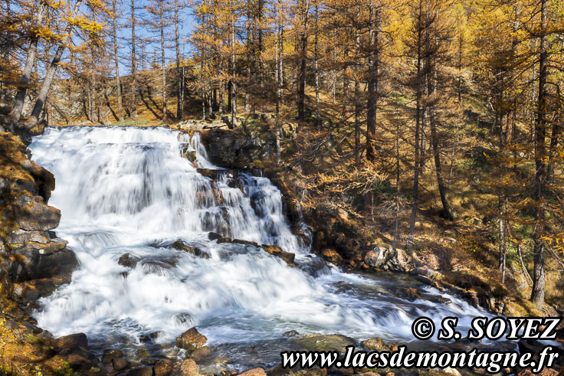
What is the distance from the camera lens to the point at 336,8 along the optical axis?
49.3ft

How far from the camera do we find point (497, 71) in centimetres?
1209

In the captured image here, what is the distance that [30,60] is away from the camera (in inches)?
526

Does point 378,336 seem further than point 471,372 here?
Yes

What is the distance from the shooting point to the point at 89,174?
14.7 meters

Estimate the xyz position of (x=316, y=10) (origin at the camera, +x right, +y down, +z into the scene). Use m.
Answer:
(1.98, -10.11, 18.44)

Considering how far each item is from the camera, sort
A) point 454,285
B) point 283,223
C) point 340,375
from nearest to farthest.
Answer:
point 340,375
point 454,285
point 283,223

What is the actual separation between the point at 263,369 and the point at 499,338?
6847 millimetres

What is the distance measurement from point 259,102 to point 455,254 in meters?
12.7

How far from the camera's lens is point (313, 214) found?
16531mm

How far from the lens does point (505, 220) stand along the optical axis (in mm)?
11078

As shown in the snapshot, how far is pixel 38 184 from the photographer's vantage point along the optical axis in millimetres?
9641

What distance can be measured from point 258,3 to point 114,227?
20651 millimetres

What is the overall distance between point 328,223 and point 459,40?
1678 cm

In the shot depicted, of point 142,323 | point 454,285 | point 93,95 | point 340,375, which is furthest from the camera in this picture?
point 93,95

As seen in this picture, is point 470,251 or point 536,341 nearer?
point 536,341

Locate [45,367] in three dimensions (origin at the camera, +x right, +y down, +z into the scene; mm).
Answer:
(-3691, 2812, 5062)

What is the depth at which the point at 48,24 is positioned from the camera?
13523 mm

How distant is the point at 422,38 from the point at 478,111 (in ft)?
54.8

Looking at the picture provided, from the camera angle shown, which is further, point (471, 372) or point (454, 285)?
point (454, 285)

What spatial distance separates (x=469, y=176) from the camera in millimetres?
18969

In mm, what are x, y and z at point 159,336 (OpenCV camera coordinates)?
(-2743, 3336, 7277)

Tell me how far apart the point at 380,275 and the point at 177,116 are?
23.2m
